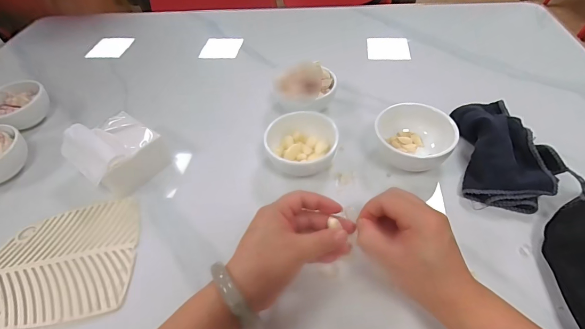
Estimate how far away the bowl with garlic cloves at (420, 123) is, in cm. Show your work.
Endpoints: (376, 135), (459, 135)
Real span ≈ 10.7 cm
Span in the image = 459 - 376 = 83 px
Focal length ≈ 320 px
Distance = focal length × real span / span in the image = 320 × 10.7 / 83 = 41.3 cm
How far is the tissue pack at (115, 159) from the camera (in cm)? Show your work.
Endpoints: (75, 123), (141, 186)
Real span ≈ 12.3 cm
Span in the image = √((141 - 75)² + (186 - 123)²) = 91 px
Distance = focal length × real span / span in the image = 320 × 12.3 / 91 = 43.3 cm
